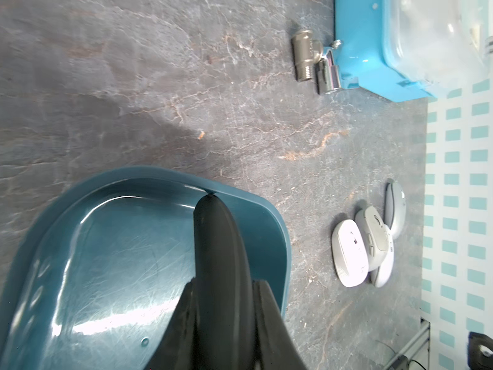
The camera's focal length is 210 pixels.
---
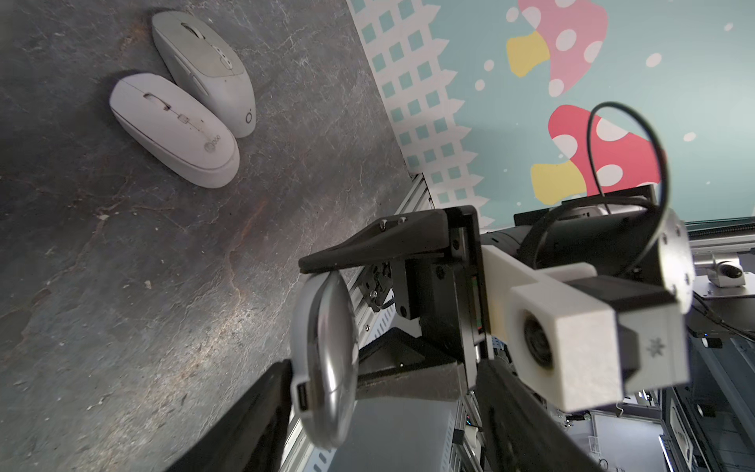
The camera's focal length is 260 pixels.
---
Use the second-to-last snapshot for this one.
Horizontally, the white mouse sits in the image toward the right.
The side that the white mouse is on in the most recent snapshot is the left.
